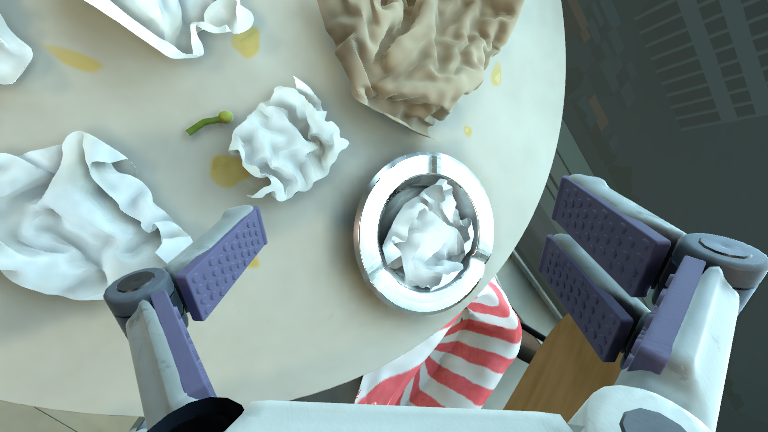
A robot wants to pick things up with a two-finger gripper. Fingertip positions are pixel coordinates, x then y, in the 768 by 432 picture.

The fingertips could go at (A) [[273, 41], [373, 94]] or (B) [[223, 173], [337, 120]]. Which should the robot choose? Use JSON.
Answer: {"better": "B", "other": "misses"}

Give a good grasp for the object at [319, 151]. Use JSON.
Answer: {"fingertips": [[224, 112], [341, 177]]}

